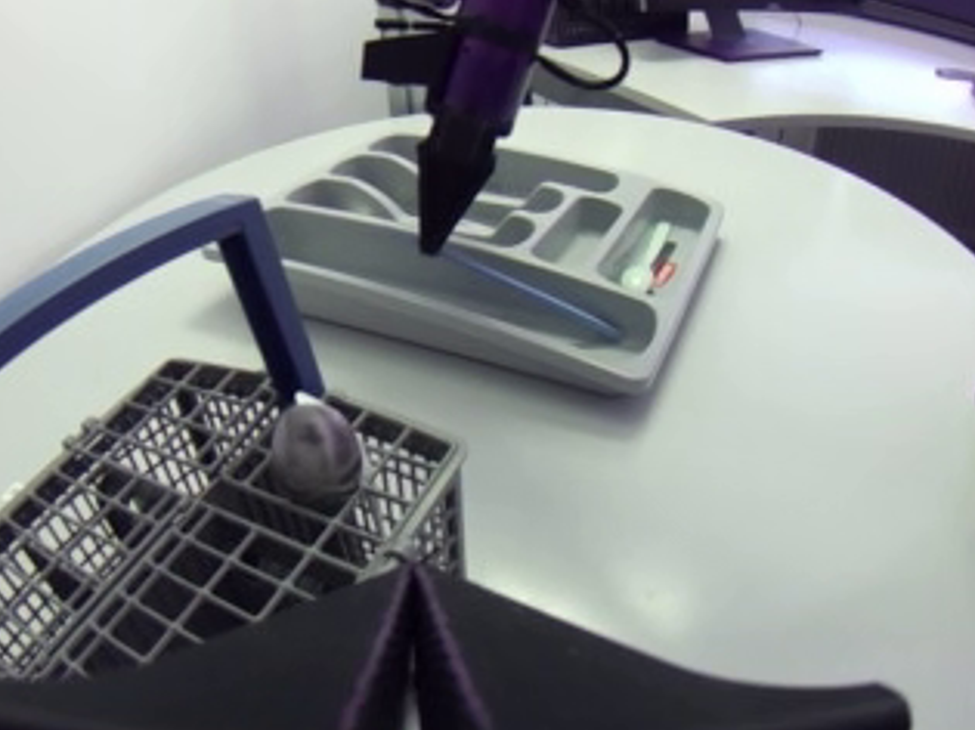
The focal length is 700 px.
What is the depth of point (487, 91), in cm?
38.8
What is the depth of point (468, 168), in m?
0.407
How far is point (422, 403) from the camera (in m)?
0.447
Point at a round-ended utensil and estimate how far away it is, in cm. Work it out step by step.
Pixel: (311, 450)
Opposite edges: (272, 425), (360, 483)
Apparent span = √((360 − 272)² + (483 − 425)²) = 105 px
Physical span ≈ 3.4 cm
Depth = focal length × physical span ÷ apparent span = 700 × 3.4 ÷ 105 = 22.7 cm
